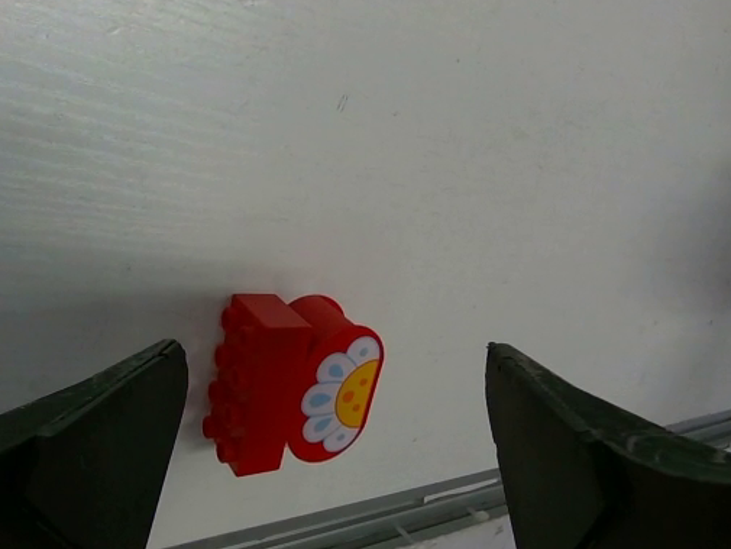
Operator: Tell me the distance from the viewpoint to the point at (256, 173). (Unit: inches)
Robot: Looks like 8.2 in.
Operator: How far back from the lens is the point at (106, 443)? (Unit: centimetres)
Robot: The camera is 10.1 cm from the point at (106, 443).
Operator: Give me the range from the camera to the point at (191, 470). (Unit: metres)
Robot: It's about 0.240 m away.
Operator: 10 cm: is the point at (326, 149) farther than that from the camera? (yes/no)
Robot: yes
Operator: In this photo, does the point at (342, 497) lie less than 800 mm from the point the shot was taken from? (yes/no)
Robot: yes
